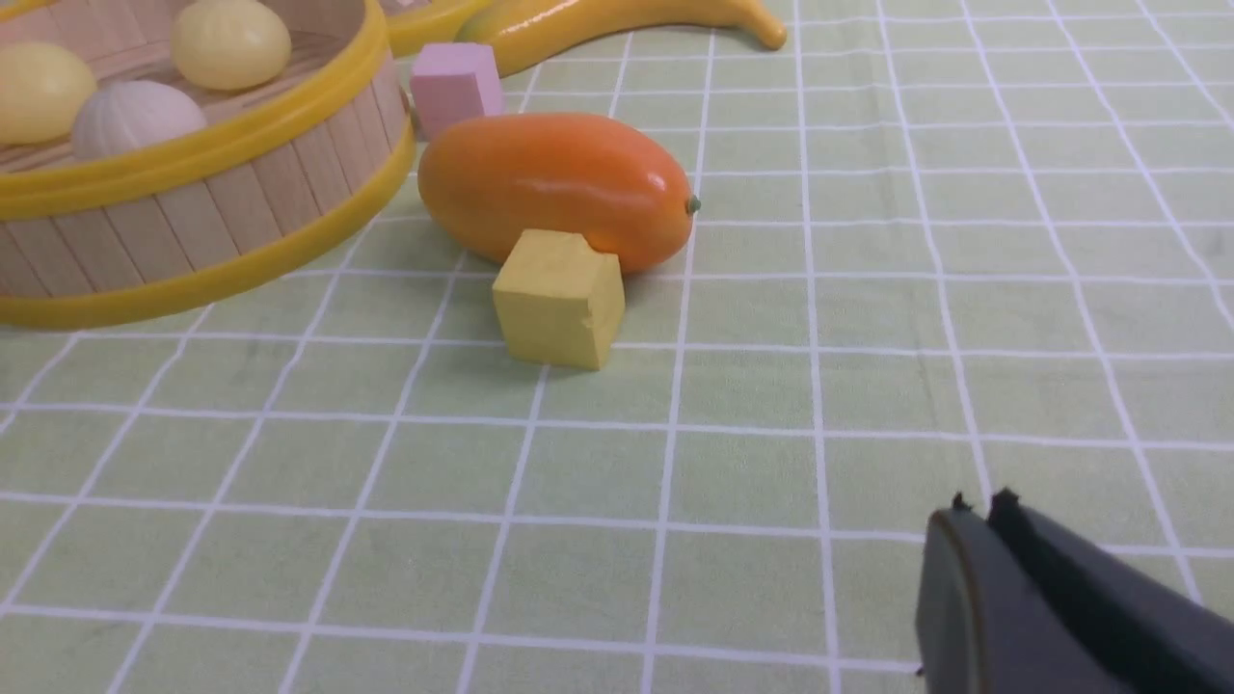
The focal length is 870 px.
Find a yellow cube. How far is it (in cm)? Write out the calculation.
Position in the image: (560, 311)
Edges: (549, 365), (567, 232)
Apparent span = √((567 - 549)² + (365 - 232)²) = 134 px
Real span ≈ 4.9 cm
Depth = focal length × real span / apparent span = 870 × 4.9 / 134 = 31.8 cm
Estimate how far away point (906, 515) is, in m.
0.266
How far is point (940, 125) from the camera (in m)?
0.418
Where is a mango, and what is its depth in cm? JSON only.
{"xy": [557, 187], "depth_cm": 32.1}
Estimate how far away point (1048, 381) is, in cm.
29.9
